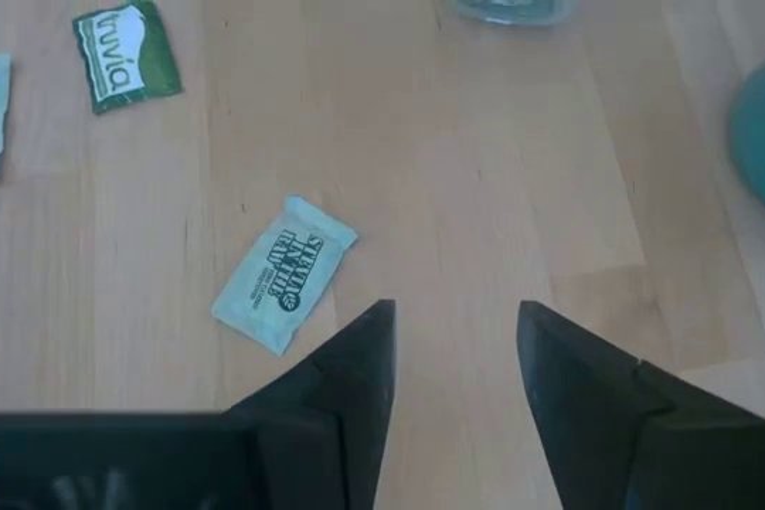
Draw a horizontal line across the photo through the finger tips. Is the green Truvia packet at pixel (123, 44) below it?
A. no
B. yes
A

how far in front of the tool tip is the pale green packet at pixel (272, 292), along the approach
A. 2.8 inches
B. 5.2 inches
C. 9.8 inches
A

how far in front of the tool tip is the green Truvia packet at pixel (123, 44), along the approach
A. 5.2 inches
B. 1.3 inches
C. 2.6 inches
A

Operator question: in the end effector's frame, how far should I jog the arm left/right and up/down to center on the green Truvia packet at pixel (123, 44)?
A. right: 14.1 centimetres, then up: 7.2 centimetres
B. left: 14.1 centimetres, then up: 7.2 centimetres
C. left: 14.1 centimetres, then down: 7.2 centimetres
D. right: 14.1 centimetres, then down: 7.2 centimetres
B

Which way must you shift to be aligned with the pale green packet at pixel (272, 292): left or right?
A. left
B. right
A

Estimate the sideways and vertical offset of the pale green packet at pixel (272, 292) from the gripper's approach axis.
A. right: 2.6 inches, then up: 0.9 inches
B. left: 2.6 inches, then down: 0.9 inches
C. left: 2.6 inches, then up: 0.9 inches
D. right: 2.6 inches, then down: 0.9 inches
B

